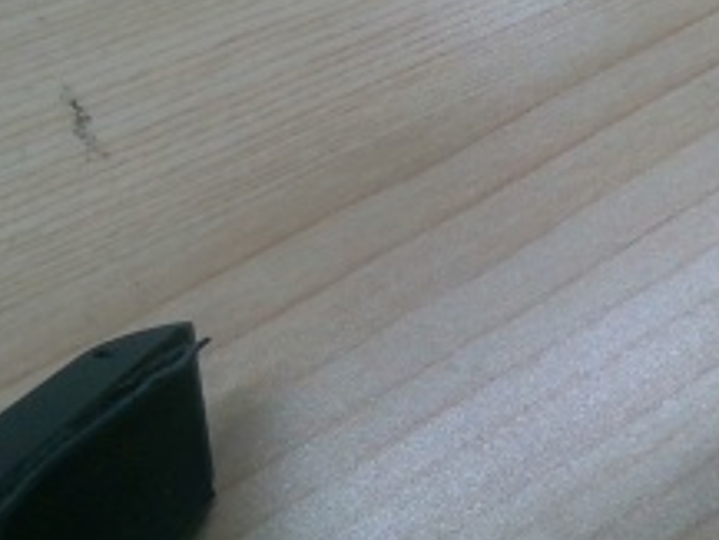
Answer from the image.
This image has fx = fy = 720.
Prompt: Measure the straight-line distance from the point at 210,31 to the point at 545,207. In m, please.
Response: In the real scene, the point at 210,31 and the point at 545,207 are separated by 0.073 meters, point to point.

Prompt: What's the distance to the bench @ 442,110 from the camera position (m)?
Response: Looking through the camera, the bench @ 442,110 is about 0.126 meters away.

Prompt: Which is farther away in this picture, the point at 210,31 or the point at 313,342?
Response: Of the point at 210,31 and the point at 313,342, the camera is farther from the point at 210,31.

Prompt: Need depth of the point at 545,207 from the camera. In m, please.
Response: Relative to the camera, the point at 545,207 sits at a depth of 0.113 meters.

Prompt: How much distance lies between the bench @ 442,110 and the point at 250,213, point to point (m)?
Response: The real-world distance between the bench @ 442,110 and the point at 250,213 is approximately 0.037 meters.

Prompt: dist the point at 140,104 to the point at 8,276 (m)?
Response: The actual distance between the point at 140,104 and the point at 8,276 is close to 0.037 meters.

